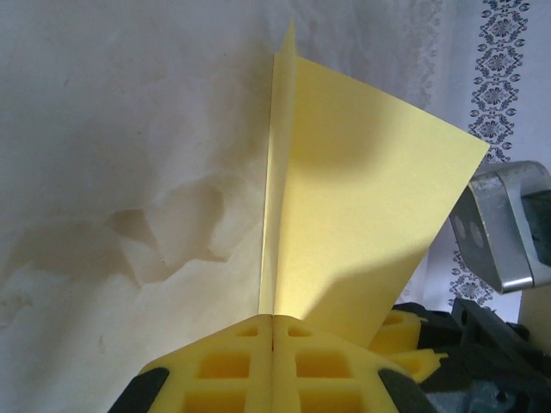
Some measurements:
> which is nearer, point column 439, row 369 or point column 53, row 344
Point column 53, row 344.
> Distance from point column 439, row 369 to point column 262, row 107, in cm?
About 10.7 cm.
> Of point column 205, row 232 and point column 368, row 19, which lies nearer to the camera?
Point column 205, row 232.
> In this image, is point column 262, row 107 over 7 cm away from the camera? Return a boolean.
True
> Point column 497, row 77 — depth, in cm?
About 60.5 cm.
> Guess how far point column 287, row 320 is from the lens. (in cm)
About 8.6 cm.
